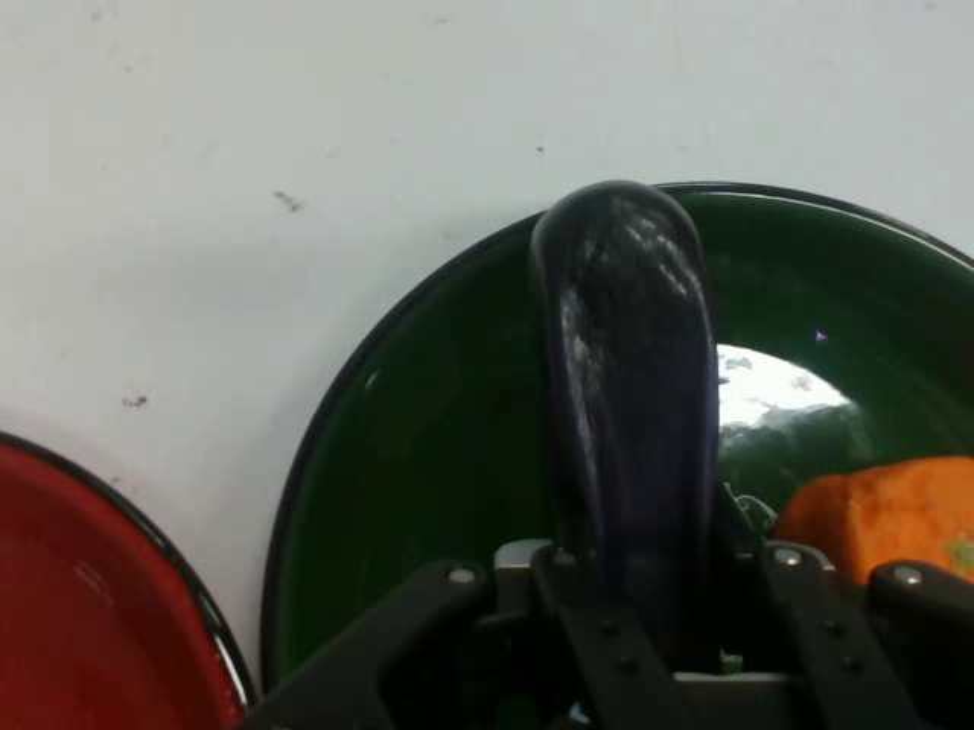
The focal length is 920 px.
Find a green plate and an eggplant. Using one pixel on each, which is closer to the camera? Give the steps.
Green plate: at (410, 458), depth ≈ 25.2 cm
Eggplant: at (632, 411), depth ≈ 15.5 cm
Depths: 15.5 < 25.2
Closer to the camera: eggplant
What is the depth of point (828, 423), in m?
0.261
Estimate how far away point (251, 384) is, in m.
0.281
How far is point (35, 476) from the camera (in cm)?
23.8
